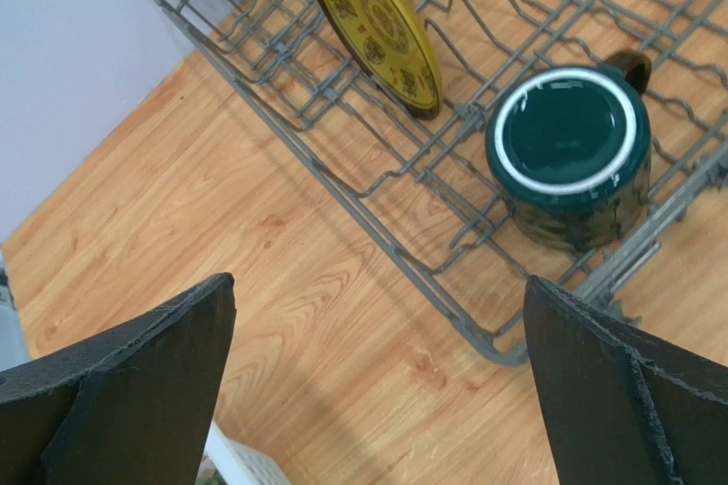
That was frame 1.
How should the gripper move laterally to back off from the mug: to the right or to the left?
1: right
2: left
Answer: 2: left
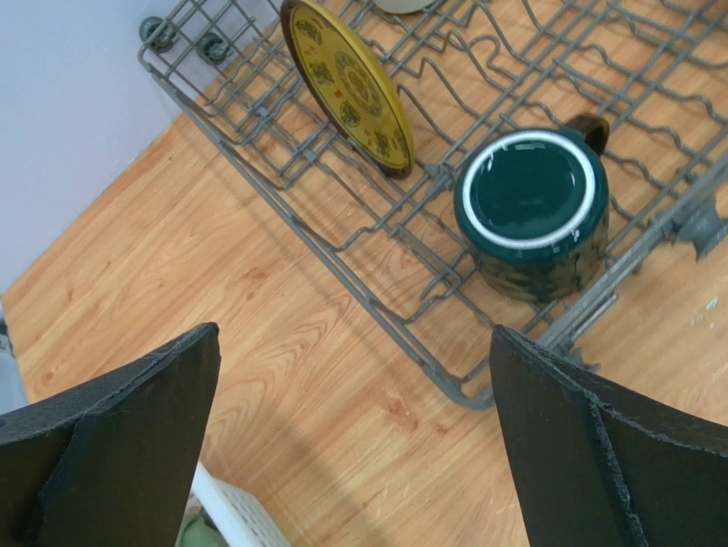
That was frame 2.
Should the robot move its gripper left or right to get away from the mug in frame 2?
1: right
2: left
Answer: 2: left
